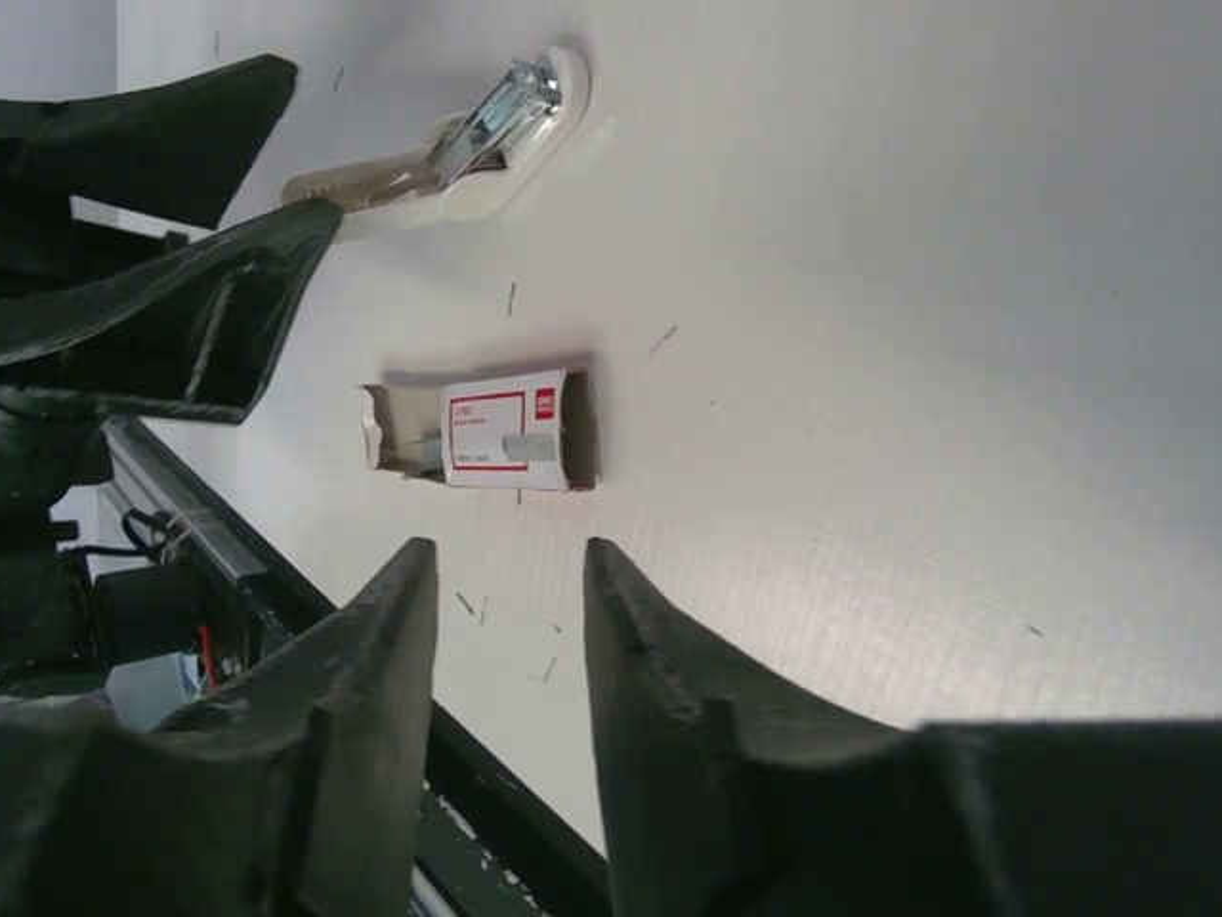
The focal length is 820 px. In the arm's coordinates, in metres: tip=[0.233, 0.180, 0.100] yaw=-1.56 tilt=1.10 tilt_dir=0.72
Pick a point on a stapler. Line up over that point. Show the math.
Stapler: at (476, 138)
Where the gripper would land: (807, 491)
Offset right in the picture ≈ -0.120 m
Offset up in the picture ≈ 0.104 m
Picture right, in the arm's axes = (cos(yaw), sin(yaw)) = (cos(-1.56), sin(-1.56)) = (0.011, -1.000)
Picture up, in the arm's axes = (-sin(yaw), cos(yaw)) = (1.000, 0.011)
Move = offset right × picture right + offset up × picture up = -0.120 × (0.011, -1.000) + 0.104 × (1.000, 0.011) = (0.103, 0.121) m
New position = tip + move = (0.233, 0.180) + (0.103, 0.121) = (0.336, 0.301) m
Distance to move = √(0.103² + 0.121²) = 0.159 m
Already lined up (within 0.02 m)? 0.159 ≥ 0.02, so no
